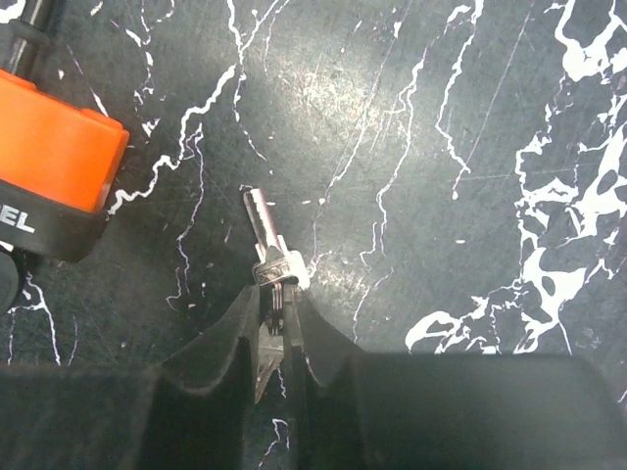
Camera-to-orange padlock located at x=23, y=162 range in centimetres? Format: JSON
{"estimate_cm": 10.7}
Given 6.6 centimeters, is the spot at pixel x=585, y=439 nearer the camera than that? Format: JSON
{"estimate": true}
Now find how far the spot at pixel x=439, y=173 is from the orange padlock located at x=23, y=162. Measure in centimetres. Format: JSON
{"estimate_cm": 12.9}
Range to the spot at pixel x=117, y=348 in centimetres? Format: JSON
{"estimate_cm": 14.8}
